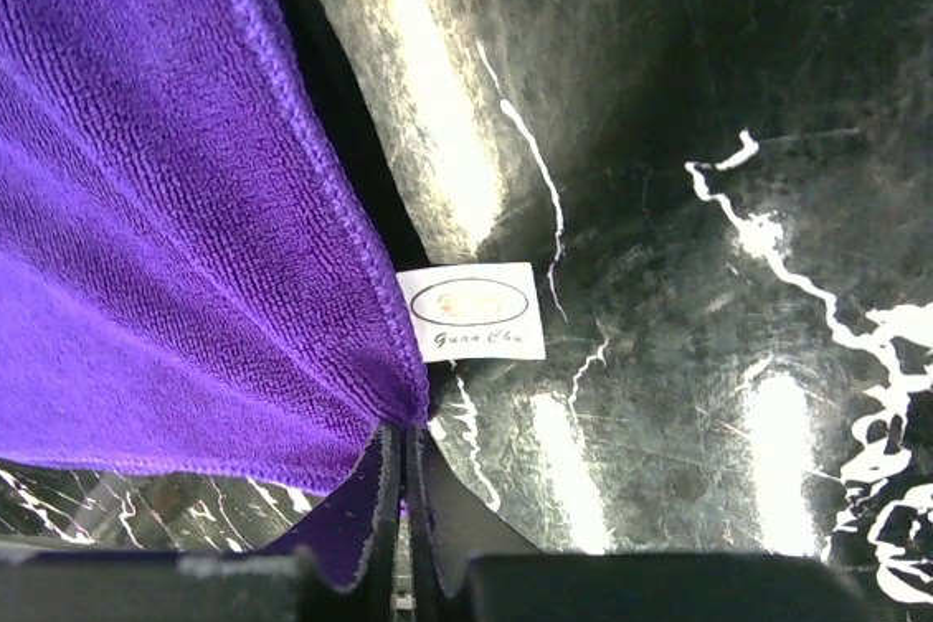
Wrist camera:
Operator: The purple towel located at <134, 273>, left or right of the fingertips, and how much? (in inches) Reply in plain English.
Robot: The TCP must translate sideways to align with the purple towel located at <134, 273>, by 2.4 in left.
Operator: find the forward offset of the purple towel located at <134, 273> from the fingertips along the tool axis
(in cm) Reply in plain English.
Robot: Ignoring sideways offset, the purple towel located at <134, 273> is ahead of the fingertips along the gripper's axis by 3.0 cm.
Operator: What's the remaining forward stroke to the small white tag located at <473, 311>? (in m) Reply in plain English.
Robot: The small white tag located at <473, 311> lies ahead of the gripper tips, along the gripper axis, by 0.014 m.
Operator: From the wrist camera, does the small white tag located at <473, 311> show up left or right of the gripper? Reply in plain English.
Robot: Aligning the TCP with the small white tag located at <473, 311> requires a shift to the right.
